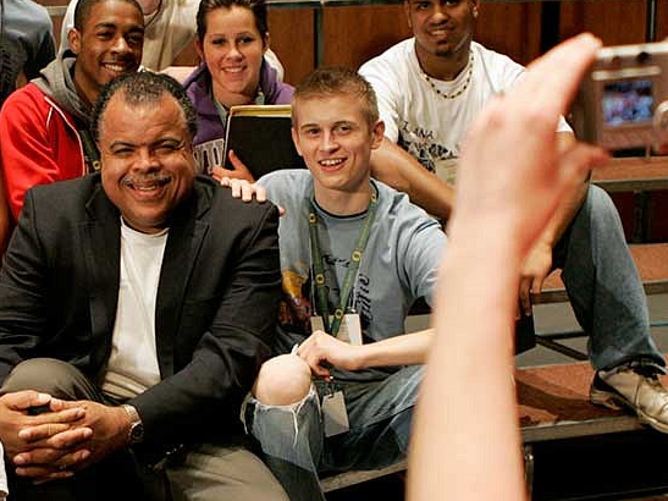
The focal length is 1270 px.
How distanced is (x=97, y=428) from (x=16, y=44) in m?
1.50

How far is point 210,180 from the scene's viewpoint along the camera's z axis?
275 cm

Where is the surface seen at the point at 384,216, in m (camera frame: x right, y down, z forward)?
(0.11, -0.08, 2.89)

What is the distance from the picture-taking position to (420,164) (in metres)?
3.34

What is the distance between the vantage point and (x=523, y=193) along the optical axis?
519 mm

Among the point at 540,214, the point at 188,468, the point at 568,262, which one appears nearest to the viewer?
the point at 540,214

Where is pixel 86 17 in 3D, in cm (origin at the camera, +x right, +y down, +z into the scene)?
(-62, -59, 317)

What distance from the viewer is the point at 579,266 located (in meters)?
3.15

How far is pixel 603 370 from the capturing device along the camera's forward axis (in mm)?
3173

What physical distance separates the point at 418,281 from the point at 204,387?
23.3 inches

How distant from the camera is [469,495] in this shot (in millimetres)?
488

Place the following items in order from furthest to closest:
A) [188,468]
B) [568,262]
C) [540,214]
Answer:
[568,262]
[188,468]
[540,214]

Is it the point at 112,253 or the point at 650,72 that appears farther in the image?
the point at 112,253

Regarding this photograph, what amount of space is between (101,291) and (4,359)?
24 centimetres

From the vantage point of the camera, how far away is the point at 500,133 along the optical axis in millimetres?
522

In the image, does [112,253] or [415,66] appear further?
[415,66]

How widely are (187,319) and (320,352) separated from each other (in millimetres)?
283

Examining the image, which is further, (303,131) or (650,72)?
(303,131)

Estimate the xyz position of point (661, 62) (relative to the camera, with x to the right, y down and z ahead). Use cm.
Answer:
(14, -8, 54)

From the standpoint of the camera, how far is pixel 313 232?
9.42ft

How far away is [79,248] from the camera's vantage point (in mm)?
2588

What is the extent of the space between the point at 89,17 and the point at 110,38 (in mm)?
77

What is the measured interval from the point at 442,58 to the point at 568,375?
943mm
